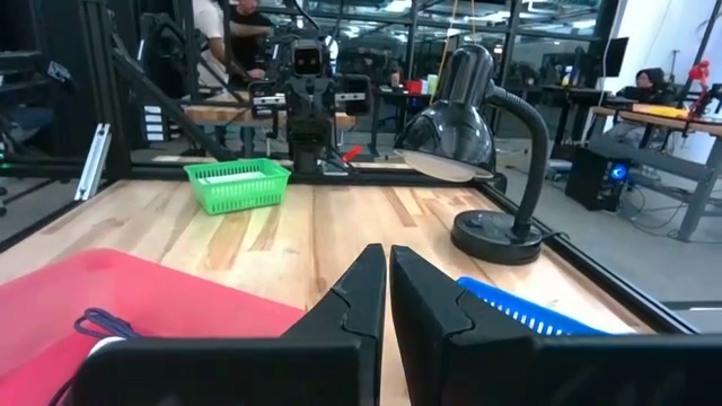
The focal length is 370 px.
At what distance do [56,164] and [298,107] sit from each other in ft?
1.72

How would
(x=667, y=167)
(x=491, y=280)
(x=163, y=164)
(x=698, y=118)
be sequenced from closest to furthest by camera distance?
(x=491, y=280)
(x=163, y=164)
(x=698, y=118)
(x=667, y=167)

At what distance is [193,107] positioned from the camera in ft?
5.55

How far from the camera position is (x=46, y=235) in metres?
0.48

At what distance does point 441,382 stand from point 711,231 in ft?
12.92

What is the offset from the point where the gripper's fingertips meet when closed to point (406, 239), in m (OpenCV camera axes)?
(0.060, 0.040, 0.435)

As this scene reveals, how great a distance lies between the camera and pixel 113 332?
284 millimetres

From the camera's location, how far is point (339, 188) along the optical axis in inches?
29.31

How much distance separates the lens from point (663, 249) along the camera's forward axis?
8.231ft

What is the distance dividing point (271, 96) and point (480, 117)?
0.32 m

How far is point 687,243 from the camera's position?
263.4 cm

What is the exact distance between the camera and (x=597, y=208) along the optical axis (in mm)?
3140

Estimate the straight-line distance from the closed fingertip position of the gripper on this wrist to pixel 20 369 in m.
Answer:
0.34

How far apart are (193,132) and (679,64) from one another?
16.752 ft

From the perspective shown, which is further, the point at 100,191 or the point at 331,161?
the point at 331,161

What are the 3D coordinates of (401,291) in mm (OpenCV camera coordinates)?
(10, 21, 85)

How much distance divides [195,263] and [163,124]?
1443mm

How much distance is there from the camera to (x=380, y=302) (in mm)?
71

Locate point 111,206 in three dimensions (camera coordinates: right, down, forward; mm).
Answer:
(-397, 11, 585)

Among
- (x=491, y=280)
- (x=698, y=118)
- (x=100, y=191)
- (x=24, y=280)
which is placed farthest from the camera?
(x=698, y=118)

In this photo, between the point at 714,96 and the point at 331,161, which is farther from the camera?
the point at 714,96

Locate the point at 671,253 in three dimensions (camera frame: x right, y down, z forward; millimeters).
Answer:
(2121, 360, 2458)

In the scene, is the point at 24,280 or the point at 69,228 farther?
the point at 69,228

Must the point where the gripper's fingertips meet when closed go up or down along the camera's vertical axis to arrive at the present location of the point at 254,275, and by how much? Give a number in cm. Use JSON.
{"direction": "down", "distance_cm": 7.0}

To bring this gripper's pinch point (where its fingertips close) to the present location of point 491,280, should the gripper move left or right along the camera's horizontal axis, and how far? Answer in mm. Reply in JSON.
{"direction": "right", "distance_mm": 153}

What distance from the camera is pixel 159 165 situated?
0.75 meters

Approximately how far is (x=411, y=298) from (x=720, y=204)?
3834 millimetres
